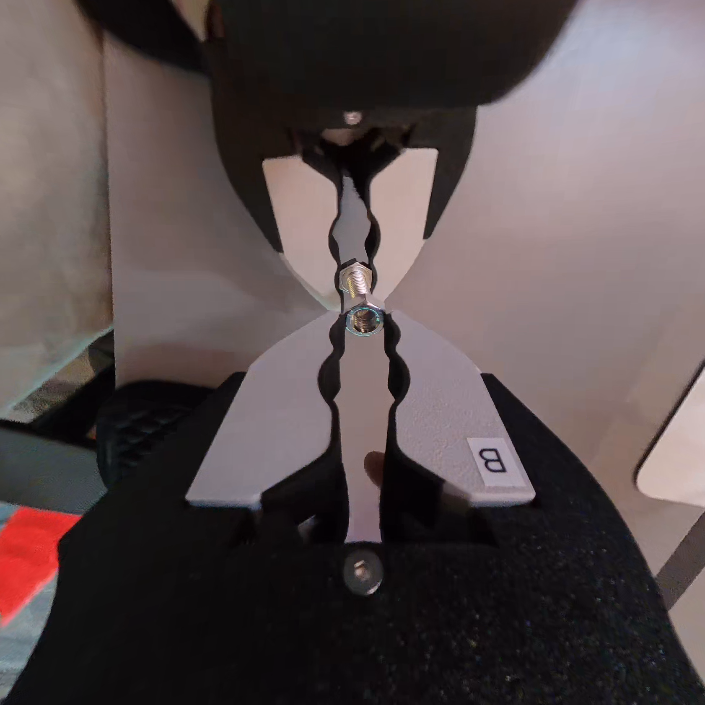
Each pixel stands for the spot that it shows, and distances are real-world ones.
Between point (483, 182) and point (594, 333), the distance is 14.9cm.
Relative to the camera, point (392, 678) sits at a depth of 4.2cm.
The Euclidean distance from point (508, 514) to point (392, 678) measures 3.2cm.
